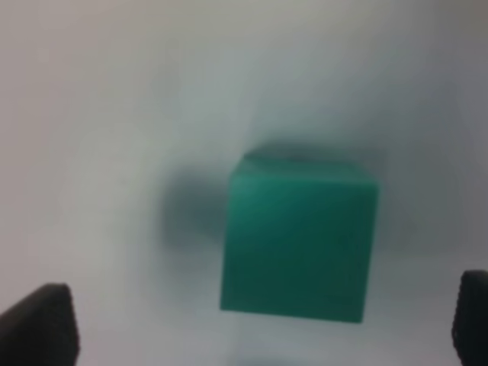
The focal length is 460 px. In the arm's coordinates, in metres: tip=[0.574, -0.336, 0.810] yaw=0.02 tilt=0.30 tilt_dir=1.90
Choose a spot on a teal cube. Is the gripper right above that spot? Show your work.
Teal cube: pixel (297, 240)
Going straight down, the gripper lands at: (255, 292)
Offset right in the image ≈ 0.011 m
Offset up in the image ≈ 0.015 m
Image right, in the arm's axes = (cos(yaw), sin(yaw)) = (cos(0.02), sin(0.02)) = (1.000, 0.020)
Image up, in the arm's axes = (-sin(yaw), cos(yaw)) = (-0.020, 1.000)
Move = offset right · image right + offset up · image up = 0.011 · (1.000, 0.020) + 0.015 · (-0.020, 1.000) = (0.011, 0.015) m
Goal = tip + move = (0.574, -0.336) + (0.011, 0.015) = (0.585, -0.321) m
Distance to move = √(0.011² + 0.015²) = 0.019 m
Lined up (within 0.02 m)? 0.019 < 0.02, so yes
